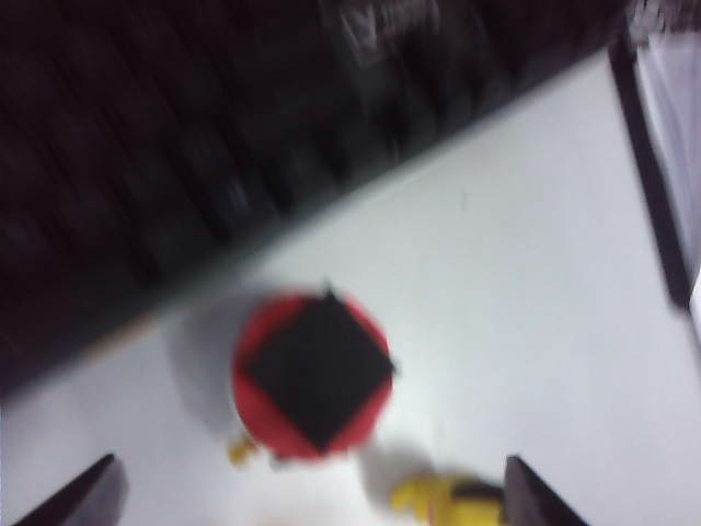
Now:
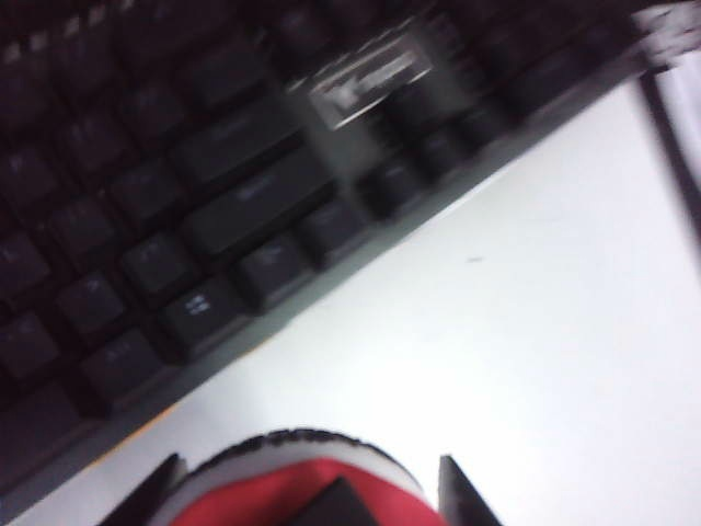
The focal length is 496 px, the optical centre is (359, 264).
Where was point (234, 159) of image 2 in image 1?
[274, 70]
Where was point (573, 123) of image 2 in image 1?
[554, 85]
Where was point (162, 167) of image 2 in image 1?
[212, 68]
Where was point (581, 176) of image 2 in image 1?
[557, 133]
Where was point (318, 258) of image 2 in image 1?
[338, 168]
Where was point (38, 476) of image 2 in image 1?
[91, 326]
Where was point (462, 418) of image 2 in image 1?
[442, 327]
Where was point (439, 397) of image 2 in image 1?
[424, 308]
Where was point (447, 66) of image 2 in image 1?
[459, 13]
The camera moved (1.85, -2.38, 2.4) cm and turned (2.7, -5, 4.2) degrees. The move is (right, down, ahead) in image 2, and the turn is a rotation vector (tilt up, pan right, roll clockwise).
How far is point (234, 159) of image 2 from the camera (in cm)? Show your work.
Same point in image 1: (274, 70)
Lens distortion: small
With the camera's turn undone = (274, 70) rotated by (-2.7, 5, -4.2) degrees = (306, 104)
Shift in x = 306 - 234 = 72 px
Pixels from centre = 306 - 359 = -53 px
Depth = (focal length · move right - pixels from centre · move ahead) / shift = (496 · 1.85 - (-53) · 2.4) / 72 = (917.6 - (-127.2)) / 72 = 1044.8 / 72 = 14.5 cm
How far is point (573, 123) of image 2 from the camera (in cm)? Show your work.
Same point in image 1: (554, 85)
Lens distortion: small
With the camera's turn undone = (554, 85) rotated by (-2.7, 5, -4.2) degrees = (589, 89)
Shift in y = 89 - 123 = -34 px
Pixels from centre = 89 - 264 = -175 px
Depth = (focal length · move down - pixels from centre · move ahead) / shift = (496 · (-2.38) - (-175) · 2.4) / (-34) = (-1180.48 - (-420)) / (-34) = -760.48 / (-34) = 22.4 cm
